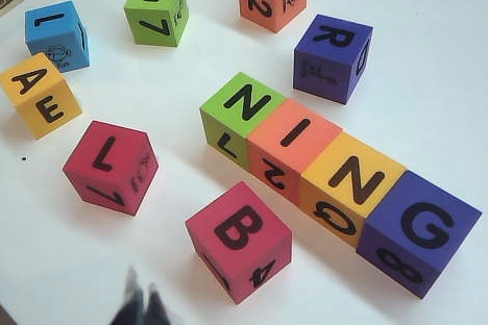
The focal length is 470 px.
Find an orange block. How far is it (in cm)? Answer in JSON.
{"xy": [294, 133], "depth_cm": 35.2}
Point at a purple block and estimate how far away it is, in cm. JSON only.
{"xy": [419, 224], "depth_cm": 29.7}
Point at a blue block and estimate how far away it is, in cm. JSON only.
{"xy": [55, 32], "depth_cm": 47.0}
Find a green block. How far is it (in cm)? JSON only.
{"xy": [155, 6], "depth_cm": 47.3}
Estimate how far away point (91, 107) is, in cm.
47.0
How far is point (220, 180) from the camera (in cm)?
39.5
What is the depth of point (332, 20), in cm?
42.1
